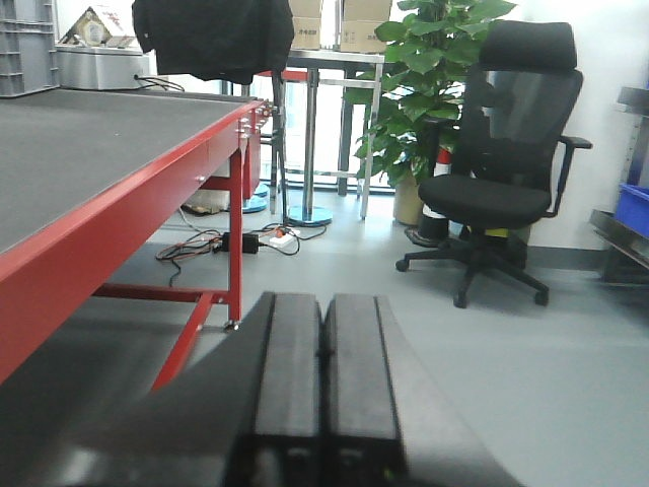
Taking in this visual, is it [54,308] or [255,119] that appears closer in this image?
[54,308]

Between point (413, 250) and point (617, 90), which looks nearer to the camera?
point (617, 90)

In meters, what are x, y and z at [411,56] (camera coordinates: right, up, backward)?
(0.489, 0.813, -2.470)

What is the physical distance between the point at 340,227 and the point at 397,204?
15.21 inches

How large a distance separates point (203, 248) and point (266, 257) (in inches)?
12.46

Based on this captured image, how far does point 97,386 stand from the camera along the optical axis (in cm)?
144.7

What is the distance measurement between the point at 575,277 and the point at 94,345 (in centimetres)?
210.5

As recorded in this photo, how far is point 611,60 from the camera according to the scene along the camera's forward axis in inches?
85.00

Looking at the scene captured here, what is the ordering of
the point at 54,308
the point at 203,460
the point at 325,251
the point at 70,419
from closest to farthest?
the point at 203,460 < the point at 54,308 < the point at 70,419 < the point at 325,251

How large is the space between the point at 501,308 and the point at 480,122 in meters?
0.867

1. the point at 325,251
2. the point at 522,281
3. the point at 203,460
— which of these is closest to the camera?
the point at 203,460

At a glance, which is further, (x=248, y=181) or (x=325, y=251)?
(x=325, y=251)

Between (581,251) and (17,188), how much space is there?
2.454 m

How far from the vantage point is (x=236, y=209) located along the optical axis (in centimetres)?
166.1

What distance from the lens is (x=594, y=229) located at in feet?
7.306

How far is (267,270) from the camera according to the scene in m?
2.290

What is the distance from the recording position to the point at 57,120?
46.93 inches

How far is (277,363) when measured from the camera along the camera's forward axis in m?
0.090

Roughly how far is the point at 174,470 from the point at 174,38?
1.896m

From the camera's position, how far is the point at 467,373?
1.609 m

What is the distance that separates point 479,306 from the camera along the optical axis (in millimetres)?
2055

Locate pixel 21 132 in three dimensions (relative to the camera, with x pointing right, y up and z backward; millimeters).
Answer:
(-598, 182, -1031)

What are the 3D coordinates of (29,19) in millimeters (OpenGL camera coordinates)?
(-869, 619, -1538)
